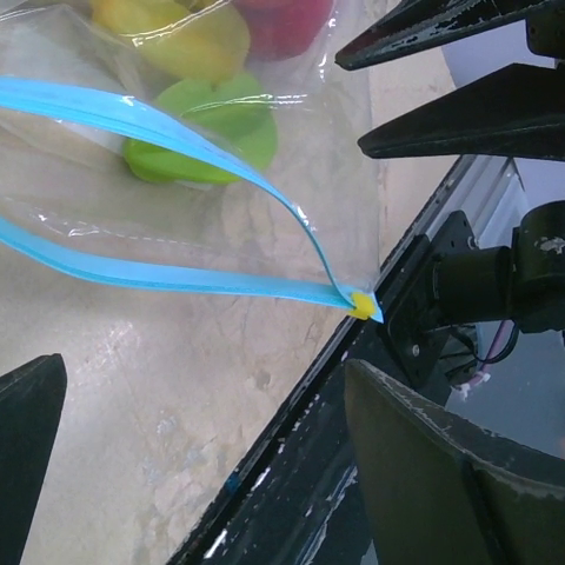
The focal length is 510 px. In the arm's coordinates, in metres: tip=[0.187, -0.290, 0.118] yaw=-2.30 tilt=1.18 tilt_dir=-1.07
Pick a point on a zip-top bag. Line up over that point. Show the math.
Zip-top bag: pixel (128, 130)
Going straight down, the gripper lands at: (56, 378)
Offset right in the picture ≈ -0.027 m (measured parallel to the ground, though from here the point appears right of the landing spot)
Offset up in the picture ≈ 0.067 m
Picture right, in the arm's axes = (cos(yaw), sin(yaw)) = (cos(-2.30), sin(-2.30)) = (-0.666, -0.746)
Picture up, in the arm's axes = (-sin(yaw), cos(yaw)) = (0.746, -0.666)
Move = offset right * picture right + offset up * picture up = -0.027 * (-0.666, -0.746) + 0.067 * (0.746, -0.666) = (0.068, -0.024) m
Target = tip + move = (0.187, -0.290) + (0.068, -0.024) = (0.255, -0.314) m
Distance to move = sqrt(0.068^2 + (-0.024)^2) = 0.072 m
Lined up to begin with (within 0.02 m)? 0.072 >= 0.02, so no
